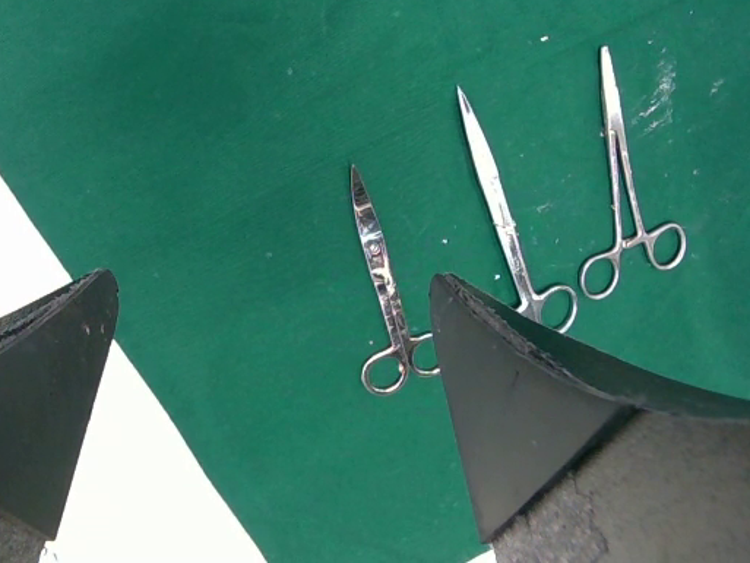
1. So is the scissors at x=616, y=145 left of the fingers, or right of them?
Right, that's it.
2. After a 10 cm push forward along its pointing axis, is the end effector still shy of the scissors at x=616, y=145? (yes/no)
Yes
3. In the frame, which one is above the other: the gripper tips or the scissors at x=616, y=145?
In the frame, the scissors at x=616, y=145 is above the gripper tips.
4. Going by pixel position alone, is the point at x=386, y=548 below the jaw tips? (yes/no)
Yes.
